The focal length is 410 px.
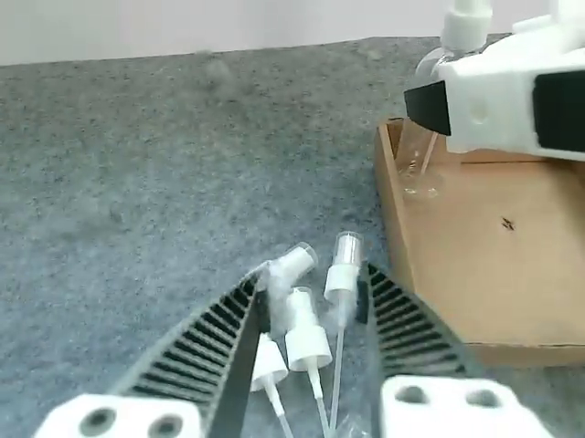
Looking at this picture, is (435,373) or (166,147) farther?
(166,147)

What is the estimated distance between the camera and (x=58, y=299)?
0.245 meters

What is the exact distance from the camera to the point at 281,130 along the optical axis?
1.081 ft

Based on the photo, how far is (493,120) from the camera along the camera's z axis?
0.143m

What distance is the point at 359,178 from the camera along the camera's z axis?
0.977 feet

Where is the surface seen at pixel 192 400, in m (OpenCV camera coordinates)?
(-0.020, 0.036, 0.082)

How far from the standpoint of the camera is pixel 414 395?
79mm

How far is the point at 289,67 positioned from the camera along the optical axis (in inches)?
14.95

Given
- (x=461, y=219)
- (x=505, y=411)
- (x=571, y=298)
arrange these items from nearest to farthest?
(x=505, y=411) → (x=571, y=298) → (x=461, y=219)

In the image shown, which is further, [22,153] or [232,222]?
[22,153]

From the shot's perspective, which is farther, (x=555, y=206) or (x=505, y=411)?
(x=555, y=206)

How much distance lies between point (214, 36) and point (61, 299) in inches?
10.56

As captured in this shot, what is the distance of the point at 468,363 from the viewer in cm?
8.6

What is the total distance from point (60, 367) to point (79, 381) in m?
0.014

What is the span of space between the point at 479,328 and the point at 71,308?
23.2cm

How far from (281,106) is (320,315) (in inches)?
7.39

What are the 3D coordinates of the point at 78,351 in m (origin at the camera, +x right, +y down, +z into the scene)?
(-0.117, 0.074, 0.227)

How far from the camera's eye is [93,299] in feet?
0.804

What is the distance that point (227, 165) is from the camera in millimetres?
308

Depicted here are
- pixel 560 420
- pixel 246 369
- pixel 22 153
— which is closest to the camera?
pixel 246 369

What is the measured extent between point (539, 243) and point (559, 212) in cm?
3.2

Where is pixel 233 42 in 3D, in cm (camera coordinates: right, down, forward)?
(-5.5, -16.6, 39.3)

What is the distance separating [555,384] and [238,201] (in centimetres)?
21.2
